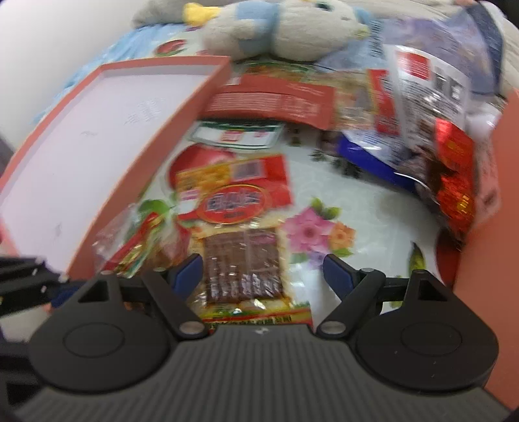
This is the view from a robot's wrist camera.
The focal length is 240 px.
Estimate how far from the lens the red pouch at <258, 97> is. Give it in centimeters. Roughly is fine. 22 centimeters.
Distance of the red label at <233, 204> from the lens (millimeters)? Depth: 197 millimeters.
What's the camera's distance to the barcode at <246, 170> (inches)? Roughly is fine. Estimated at 8 inches.
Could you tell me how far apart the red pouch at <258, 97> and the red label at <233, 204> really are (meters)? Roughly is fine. roughly 0.11 meters
